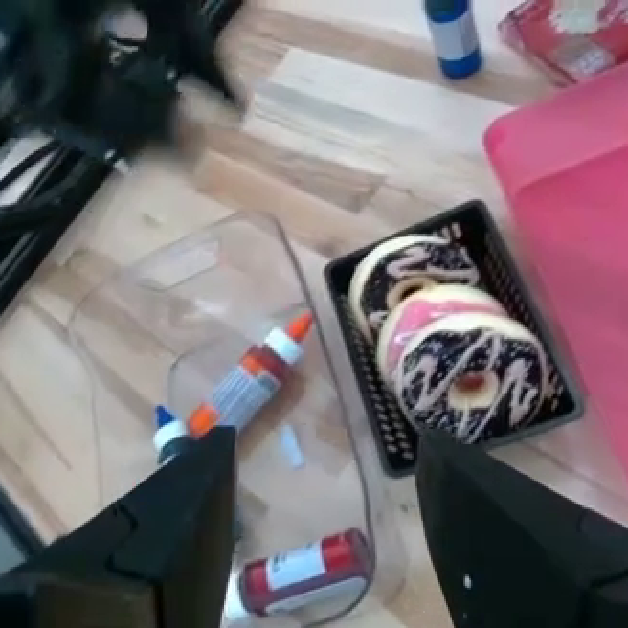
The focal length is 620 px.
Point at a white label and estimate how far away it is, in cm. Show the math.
Location: (297, 565)
Opposite edges: (267, 575), (322, 558)
Size in pixels = √((322 - 267)² + (575 - 558)²) = 58 px
Actual size ≈ 3.6 cm
Distance from the camera = focal length × actual size / size in pixels = 620 × 3.6 / 58 = 38.5 cm
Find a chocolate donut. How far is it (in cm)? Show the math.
Location: (471, 385)
Opposite edges: (397, 378), (548, 378)
Size in pixels = 548 - 397 = 151 px
Actual size ≈ 8.0 cm
Distance from the camera = focal length × actual size / size in pixels = 620 × 8.0 / 151 = 32.8 cm
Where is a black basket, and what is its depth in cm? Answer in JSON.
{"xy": [395, 433], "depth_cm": 37.7}
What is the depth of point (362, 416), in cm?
42.9
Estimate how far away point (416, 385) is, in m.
0.346
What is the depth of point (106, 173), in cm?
65.4
